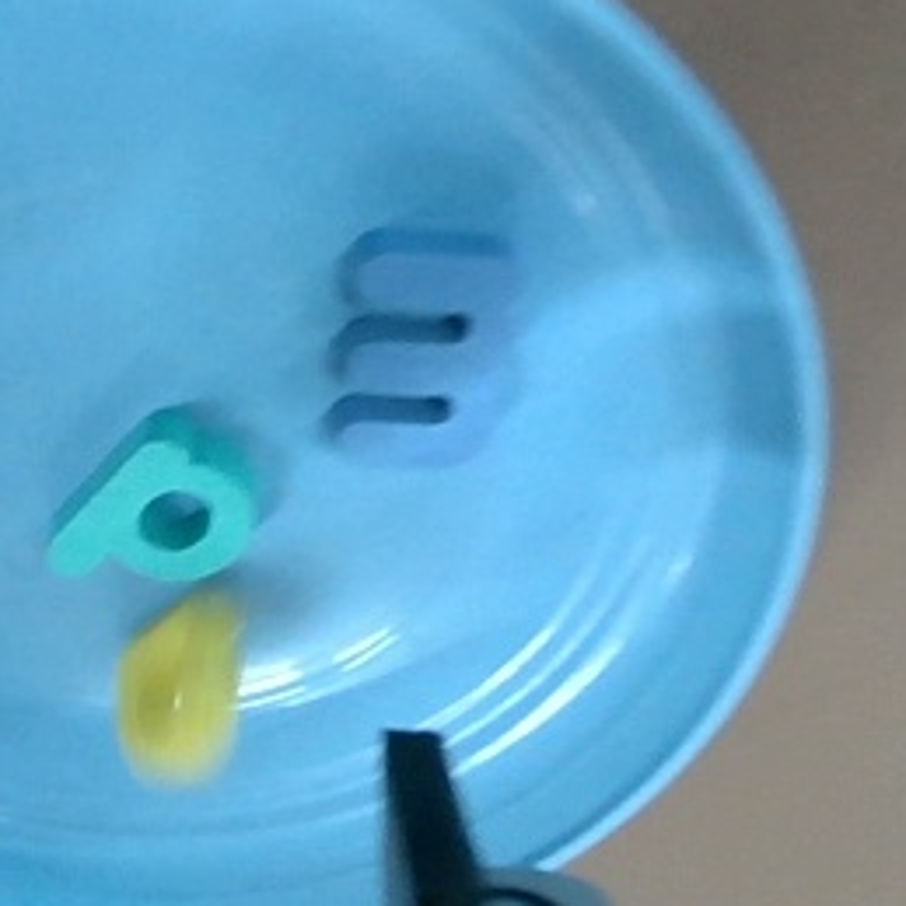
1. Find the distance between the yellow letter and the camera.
8.6 inches
